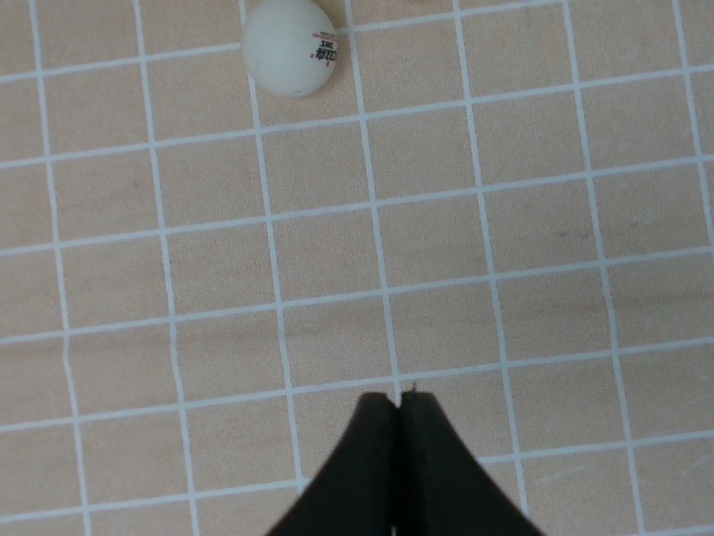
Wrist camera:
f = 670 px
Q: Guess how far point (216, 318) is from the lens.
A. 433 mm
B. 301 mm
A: B
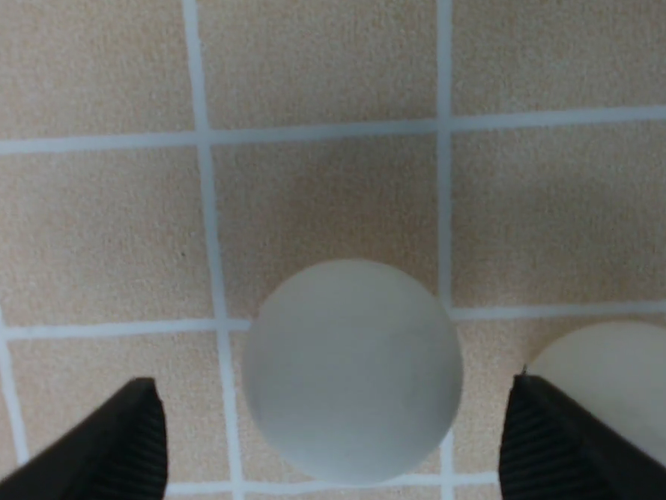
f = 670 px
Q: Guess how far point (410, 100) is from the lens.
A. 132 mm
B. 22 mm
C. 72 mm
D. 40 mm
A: A
